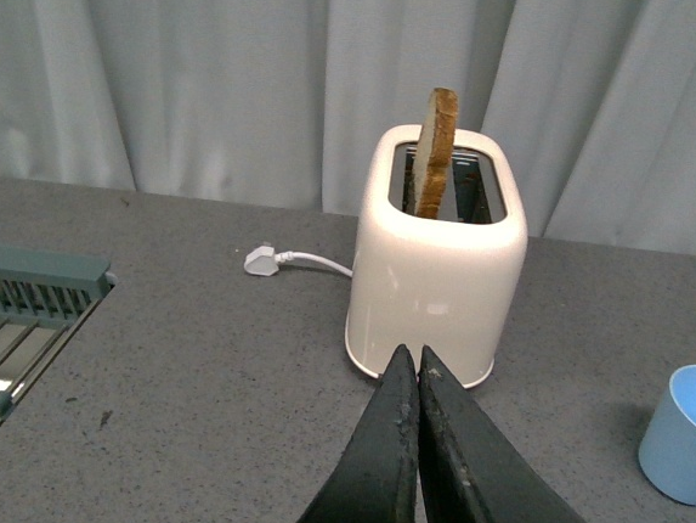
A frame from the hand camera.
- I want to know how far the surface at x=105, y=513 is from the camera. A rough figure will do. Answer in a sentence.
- The z-distance from the camera to the surface at x=105, y=513 is 13 inches.
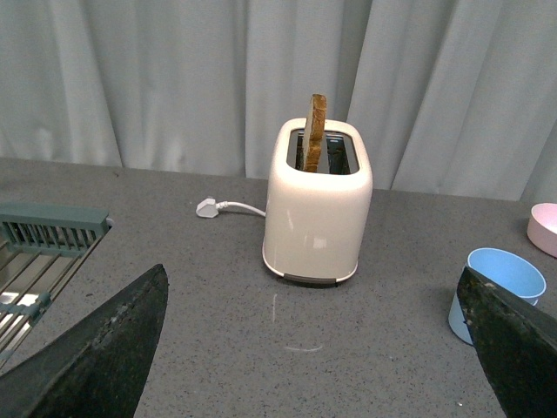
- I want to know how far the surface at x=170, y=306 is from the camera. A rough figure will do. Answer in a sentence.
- The z-distance from the camera to the surface at x=170, y=306 is 17 inches.
